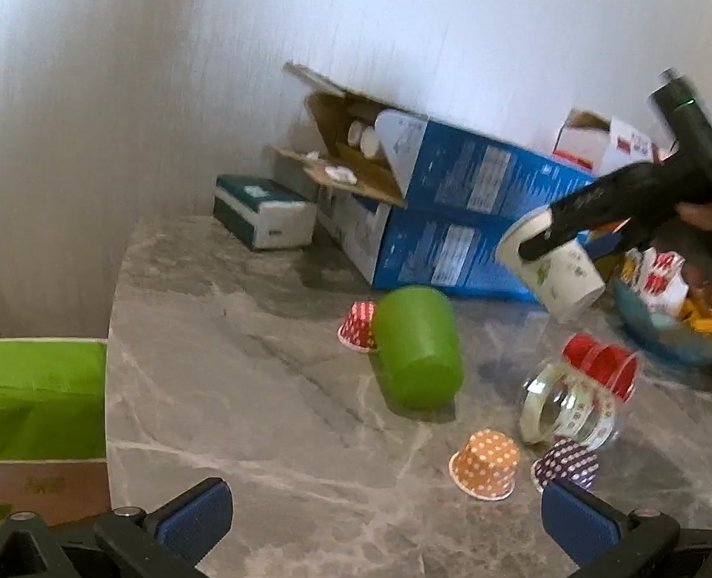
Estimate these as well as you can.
Query: Check the photo: how much farther is the spot at pixel [654, 40] than the spot at pixel [547, 425], in inches?
Result: 19.4
Query: Check the photo: how much farther is the spot at pixel [175, 79] than the spot at pixel [559, 403], in inches?
Result: 10.1
Query: Check the photo: how much farther is the spot at pixel [73, 322] than the spot at pixel [24, 179], in inches?
Result: 4.8
Query: how far the spot at pixel [175, 79] from the spot at pixel [24, 179]
(Unit: inches)
Result: 10.0
Query: Camera distance of the spot at pixel [215, 283], in inches?
Result: 19.2
Query: If you measured straight from the spot at pixel [547, 425] to the spot at pixel [73, 322] with a ruler, what would you get, in inches?
Result: 27.2
Query: The spot at pixel [215, 283] and the spot at pixel [654, 40]: distance, in inches?
Result: 41.2
